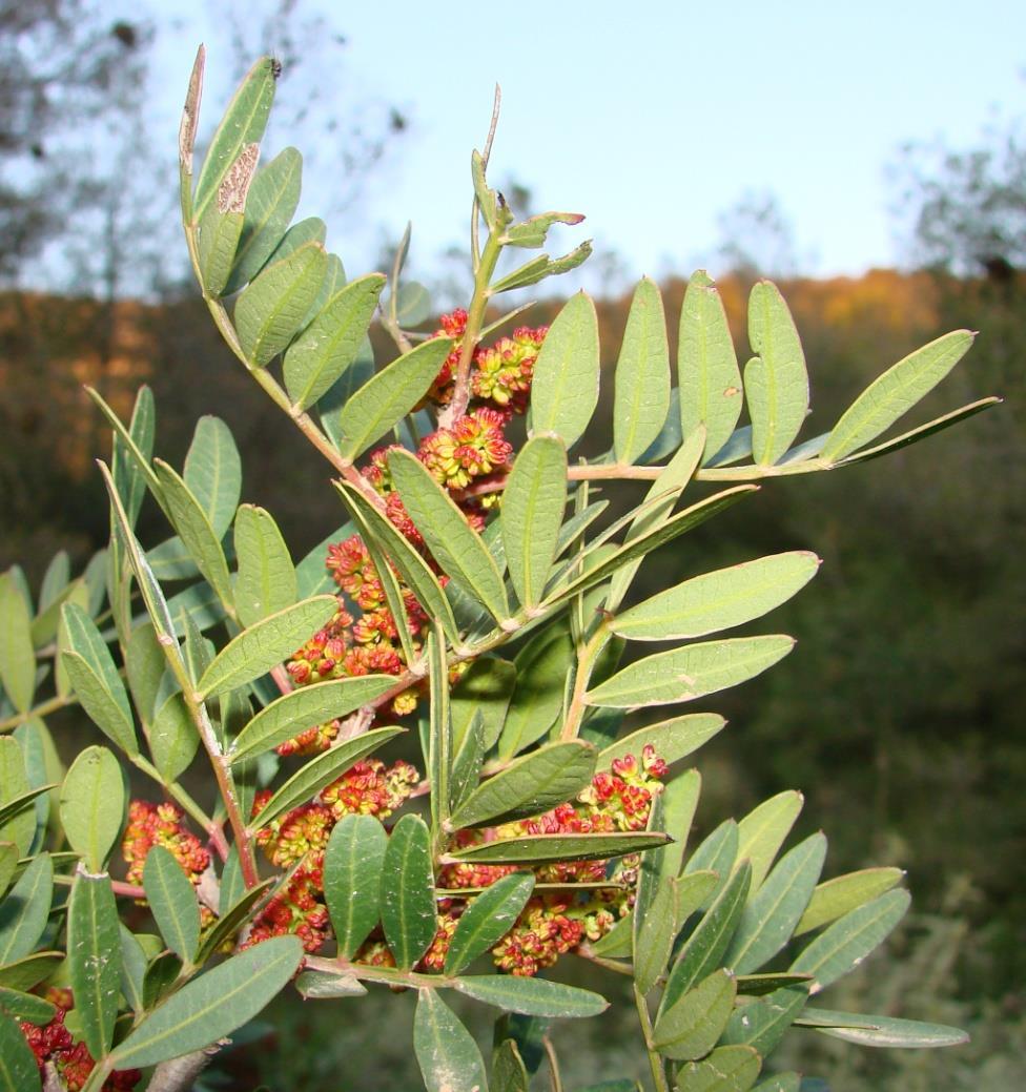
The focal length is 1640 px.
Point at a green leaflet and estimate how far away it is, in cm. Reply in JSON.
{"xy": [559, 848], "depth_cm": 21.2}
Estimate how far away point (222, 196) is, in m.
0.236
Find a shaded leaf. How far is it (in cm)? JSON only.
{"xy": [690, 672], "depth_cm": 23.4}
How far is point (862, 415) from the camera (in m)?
0.237
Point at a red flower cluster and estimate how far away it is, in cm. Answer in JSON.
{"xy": [570, 906], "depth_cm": 25.1}
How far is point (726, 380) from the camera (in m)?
0.246
